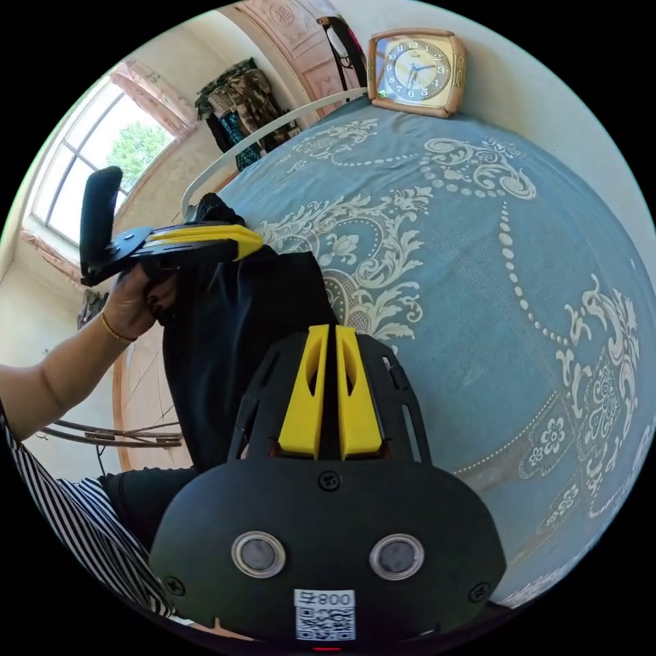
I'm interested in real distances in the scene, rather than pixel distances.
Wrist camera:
Question: What distance separates the point at <411, 320> from the point at <484, 242>? Answer in a sentence.
Answer: The distance separating the point at <411, 320> and the point at <484, 242> is roughly 14 cm.

Question: Compared with the point at <411, 320>, is the point at <429, 201> closer to the camera? (yes/no)
Answer: no

Question: From where this photo was taken, how far away is the point at <281, 231>? Answer in a sentence.
Answer: Along the camera's viewing axis, the point at <281, 231> is 28 cm out.

Question: Taking the point at <367, 418> as the reference, how far behind it is the point at <275, 184> in depth? Answer in a sentence.
Answer: The difference in camera distance, the point at <275, 184> minus the point at <367, 418>, is 29 cm.

Question: From this vantage point, how far off is the point at <484, 242>? Answer in a sentence.
Answer: The distance from the camera to the point at <484, 242> is 16 cm.

